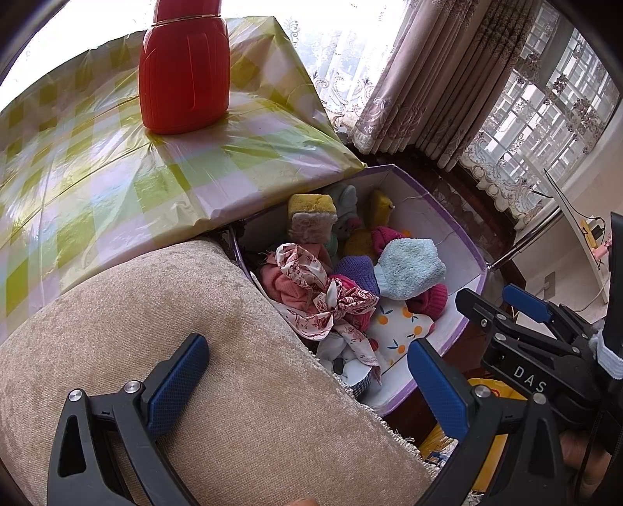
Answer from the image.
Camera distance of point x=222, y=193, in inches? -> 8.5
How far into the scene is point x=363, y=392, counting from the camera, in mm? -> 237
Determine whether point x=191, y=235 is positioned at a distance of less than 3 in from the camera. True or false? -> False.
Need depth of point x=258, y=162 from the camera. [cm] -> 24.9
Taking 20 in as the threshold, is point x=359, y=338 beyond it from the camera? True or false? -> False.
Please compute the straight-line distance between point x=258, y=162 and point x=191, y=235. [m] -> 0.115
